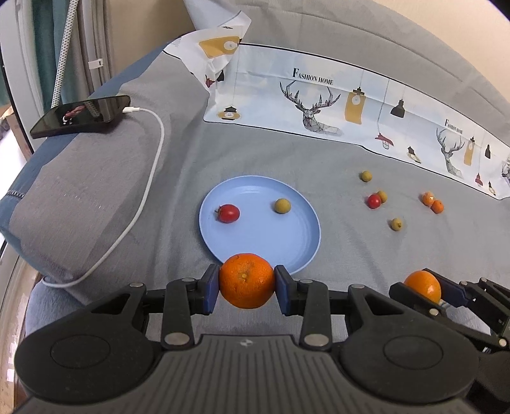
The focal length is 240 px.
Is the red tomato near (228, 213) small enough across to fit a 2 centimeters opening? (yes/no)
No
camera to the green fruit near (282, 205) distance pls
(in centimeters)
40.6 centimeters
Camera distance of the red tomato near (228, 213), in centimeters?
37.2 centimeters
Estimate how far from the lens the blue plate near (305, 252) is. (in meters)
0.366 meters
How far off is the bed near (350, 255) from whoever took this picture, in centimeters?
38.9 centimeters
